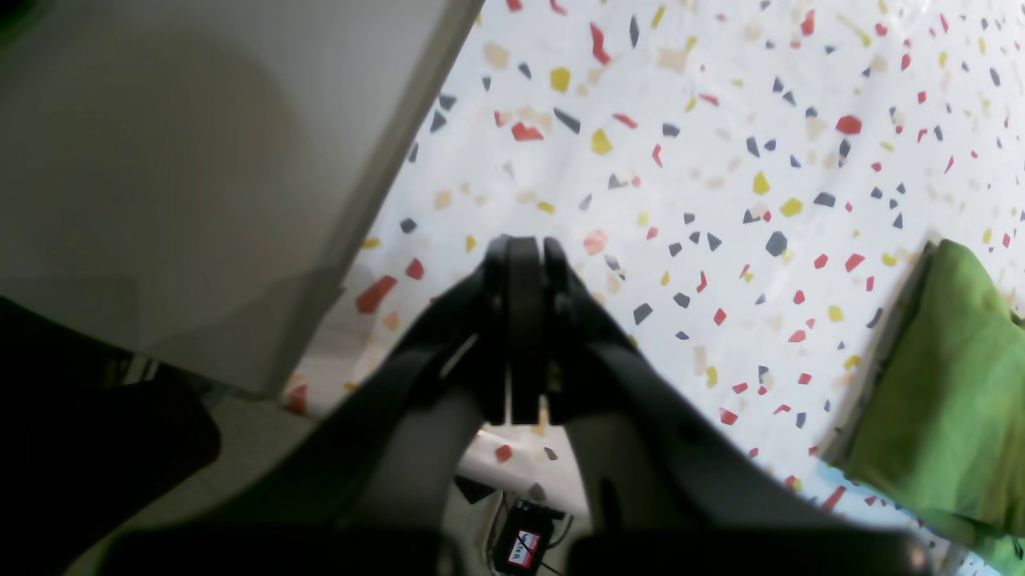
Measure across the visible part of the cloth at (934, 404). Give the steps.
Actual size ≈ 17.6 cm
Edges: (934, 254), (934, 529)
Size in the image = 529 - 254 = 275 px
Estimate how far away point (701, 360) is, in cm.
25.0
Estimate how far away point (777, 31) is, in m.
0.242
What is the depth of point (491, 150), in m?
0.210
